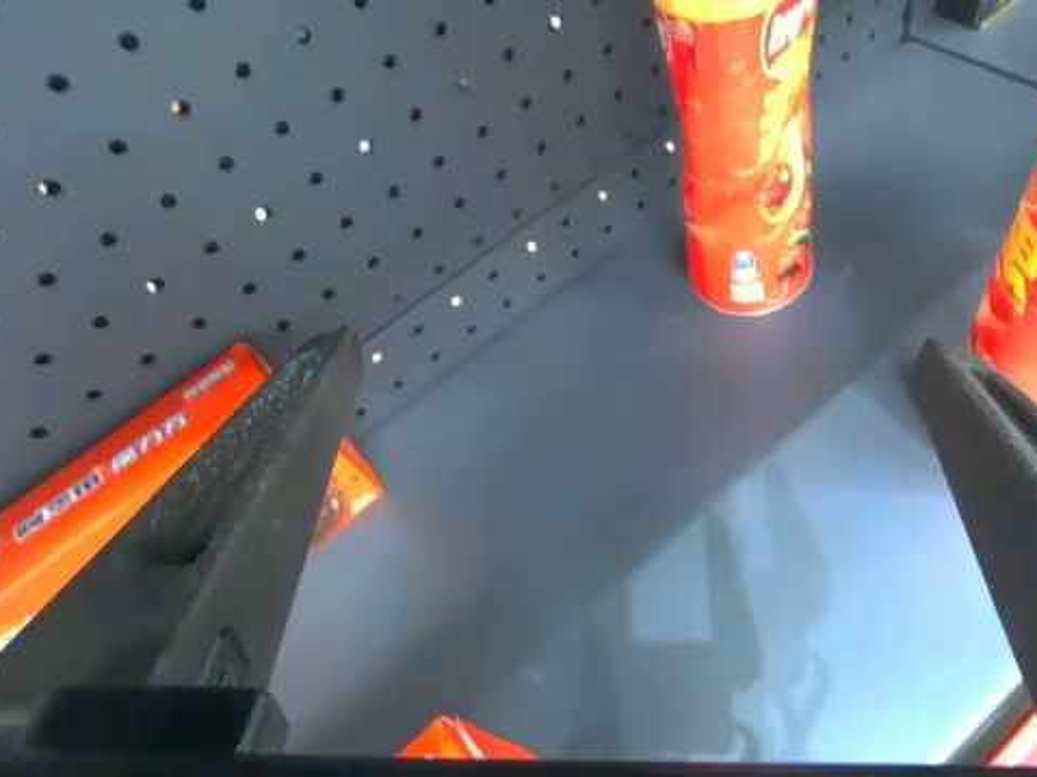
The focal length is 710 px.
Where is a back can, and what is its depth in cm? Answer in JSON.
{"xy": [741, 150], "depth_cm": 28.1}
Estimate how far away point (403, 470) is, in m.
0.362
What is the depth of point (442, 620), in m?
0.314
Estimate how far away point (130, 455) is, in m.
0.278
